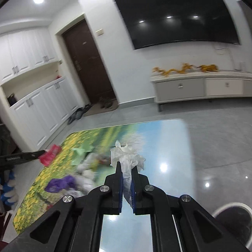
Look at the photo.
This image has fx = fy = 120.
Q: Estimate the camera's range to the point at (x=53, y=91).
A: 1.9 m
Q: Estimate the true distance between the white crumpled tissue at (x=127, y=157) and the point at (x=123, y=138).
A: 0.3 m
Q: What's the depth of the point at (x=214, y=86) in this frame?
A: 1.1 m
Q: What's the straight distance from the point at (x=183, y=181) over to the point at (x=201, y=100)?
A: 1.6 m
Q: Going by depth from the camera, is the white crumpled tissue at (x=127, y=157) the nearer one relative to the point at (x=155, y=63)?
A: Yes
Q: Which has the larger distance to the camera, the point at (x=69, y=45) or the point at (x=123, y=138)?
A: The point at (x=69, y=45)
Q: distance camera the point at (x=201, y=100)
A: 1.4 m
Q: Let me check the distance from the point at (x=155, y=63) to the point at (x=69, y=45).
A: 2.0 m
